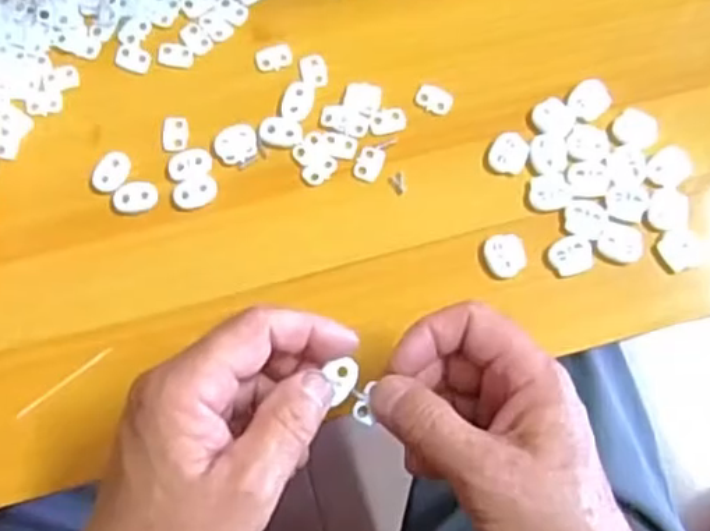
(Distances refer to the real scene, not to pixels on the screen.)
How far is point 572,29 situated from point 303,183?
173 mm

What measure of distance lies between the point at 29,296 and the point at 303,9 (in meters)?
0.215

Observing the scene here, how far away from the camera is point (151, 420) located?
30.4 cm

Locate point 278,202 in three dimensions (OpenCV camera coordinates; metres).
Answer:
(-0.041, -0.033, 0.444)

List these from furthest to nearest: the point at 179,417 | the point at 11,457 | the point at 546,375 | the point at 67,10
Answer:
the point at 67,10
the point at 11,457
the point at 546,375
the point at 179,417

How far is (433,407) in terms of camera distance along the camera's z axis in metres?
0.337

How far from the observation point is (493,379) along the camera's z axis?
0.350m

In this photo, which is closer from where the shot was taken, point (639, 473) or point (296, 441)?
point (296, 441)

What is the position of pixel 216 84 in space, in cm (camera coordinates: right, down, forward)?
(-7.6, -9.9, 45.9)

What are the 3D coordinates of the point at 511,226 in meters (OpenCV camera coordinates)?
(0.083, -0.021, 0.440)

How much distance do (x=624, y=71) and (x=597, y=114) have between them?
0.029m

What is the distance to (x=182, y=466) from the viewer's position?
300 mm

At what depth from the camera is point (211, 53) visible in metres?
0.465

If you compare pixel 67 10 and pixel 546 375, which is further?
pixel 67 10

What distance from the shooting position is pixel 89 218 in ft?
1.445

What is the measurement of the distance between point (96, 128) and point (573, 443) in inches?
11.69

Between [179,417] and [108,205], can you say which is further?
[108,205]

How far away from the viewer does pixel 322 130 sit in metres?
0.451

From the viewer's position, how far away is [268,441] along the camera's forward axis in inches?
12.34

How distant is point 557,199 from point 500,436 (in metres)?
0.155

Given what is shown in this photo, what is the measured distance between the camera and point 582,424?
336 mm

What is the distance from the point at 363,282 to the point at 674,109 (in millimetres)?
190

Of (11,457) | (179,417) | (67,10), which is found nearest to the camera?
(179,417)
